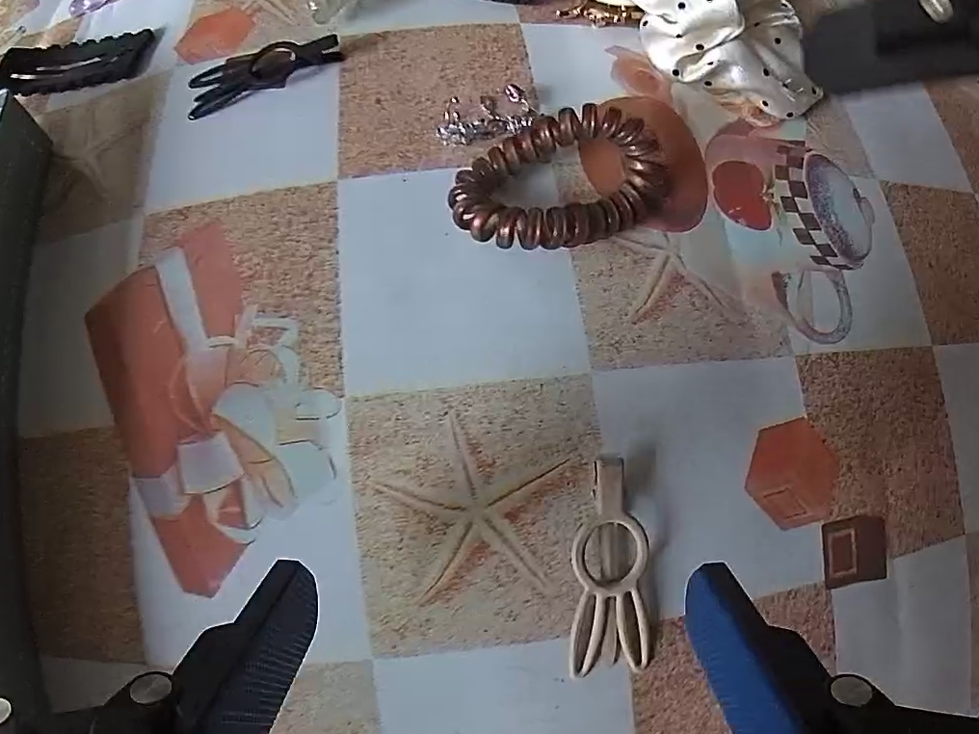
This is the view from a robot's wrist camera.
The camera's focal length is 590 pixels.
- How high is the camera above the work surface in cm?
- About 14.7 cm
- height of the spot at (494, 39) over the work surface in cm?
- About 0.0 cm
